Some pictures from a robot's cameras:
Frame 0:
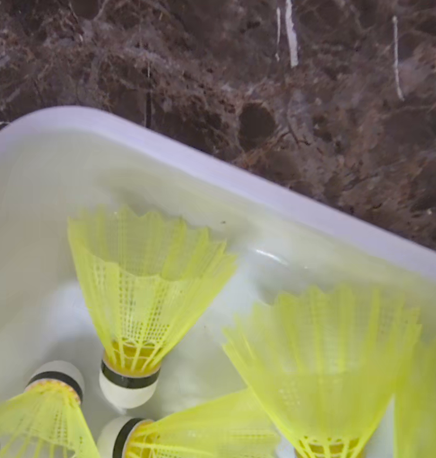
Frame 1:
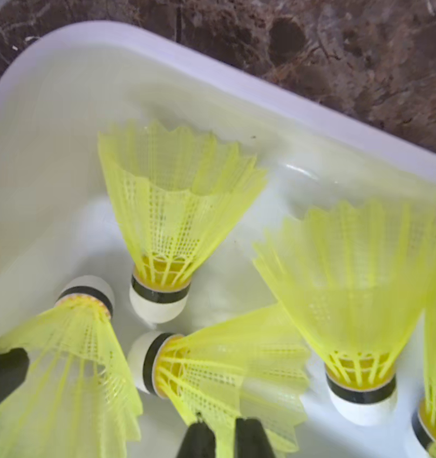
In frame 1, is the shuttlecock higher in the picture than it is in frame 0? yes
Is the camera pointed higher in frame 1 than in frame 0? no
